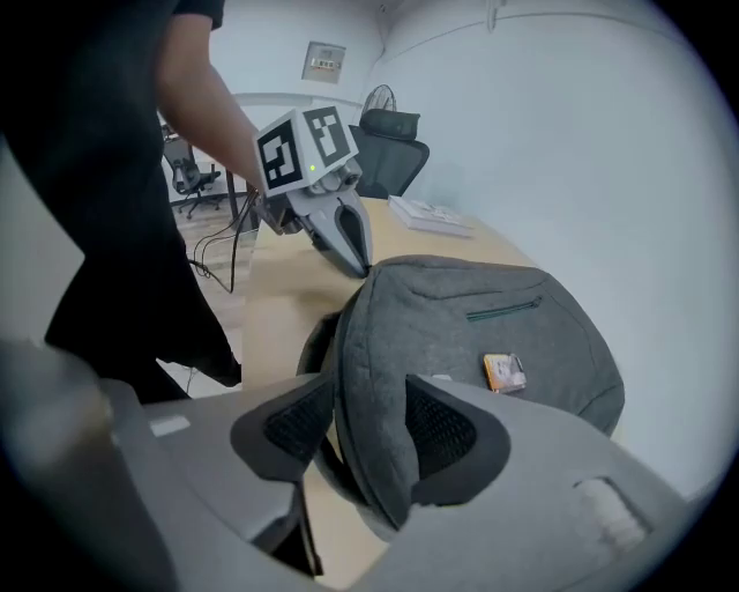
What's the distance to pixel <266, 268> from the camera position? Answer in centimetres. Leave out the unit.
24.4

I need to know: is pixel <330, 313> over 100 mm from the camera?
Yes.

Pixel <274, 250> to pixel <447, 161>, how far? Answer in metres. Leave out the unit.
1.203

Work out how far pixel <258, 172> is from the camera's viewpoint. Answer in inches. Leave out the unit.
6.0

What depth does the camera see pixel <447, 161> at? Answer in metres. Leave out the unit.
0.917

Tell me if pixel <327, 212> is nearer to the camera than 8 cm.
No.

